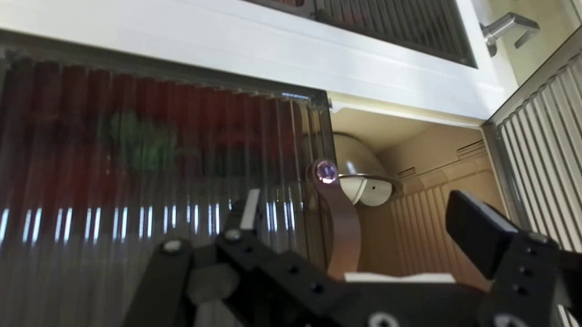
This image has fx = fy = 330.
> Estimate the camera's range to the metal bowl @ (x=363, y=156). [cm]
41.6 centimeters
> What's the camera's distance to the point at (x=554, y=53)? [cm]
22.4 centimeters
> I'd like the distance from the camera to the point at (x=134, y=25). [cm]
20.1 centimeters
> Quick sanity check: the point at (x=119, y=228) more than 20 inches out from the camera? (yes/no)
No
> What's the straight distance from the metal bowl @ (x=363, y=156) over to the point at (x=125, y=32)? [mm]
297 millimeters
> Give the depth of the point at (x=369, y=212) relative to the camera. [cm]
55.9 centimeters
